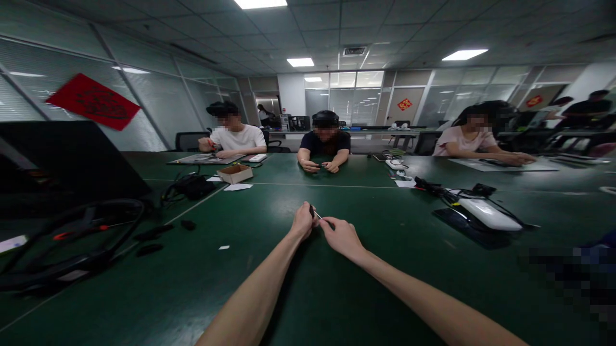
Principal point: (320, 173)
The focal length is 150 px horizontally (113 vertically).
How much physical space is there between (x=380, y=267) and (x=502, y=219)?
0.461 metres

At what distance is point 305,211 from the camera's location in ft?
1.332

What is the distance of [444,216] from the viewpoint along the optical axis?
0.478 metres

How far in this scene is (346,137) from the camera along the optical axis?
1178mm

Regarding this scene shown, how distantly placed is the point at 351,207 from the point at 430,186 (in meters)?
0.382

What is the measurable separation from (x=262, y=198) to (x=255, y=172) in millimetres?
319

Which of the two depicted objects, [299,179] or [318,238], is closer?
[318,238]

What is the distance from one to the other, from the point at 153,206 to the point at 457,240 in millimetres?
944

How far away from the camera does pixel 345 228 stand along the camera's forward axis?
1.092 feet

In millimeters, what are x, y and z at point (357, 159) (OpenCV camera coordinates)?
(272, -136, 1089)

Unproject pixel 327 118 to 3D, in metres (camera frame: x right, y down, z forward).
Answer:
(0.050, -0.477, 0.969)

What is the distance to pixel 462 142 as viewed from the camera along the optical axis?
1.281m

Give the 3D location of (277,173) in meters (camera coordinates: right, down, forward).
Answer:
(-0.238, 0.000, 0.843)

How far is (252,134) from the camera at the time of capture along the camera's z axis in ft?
4.486

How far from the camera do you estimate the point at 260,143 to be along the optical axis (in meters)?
1.367

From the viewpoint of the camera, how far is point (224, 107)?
3.682 feet

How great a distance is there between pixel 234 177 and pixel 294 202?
0.349 m

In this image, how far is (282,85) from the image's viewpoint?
492.0 centimetres

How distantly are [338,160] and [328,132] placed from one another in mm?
293
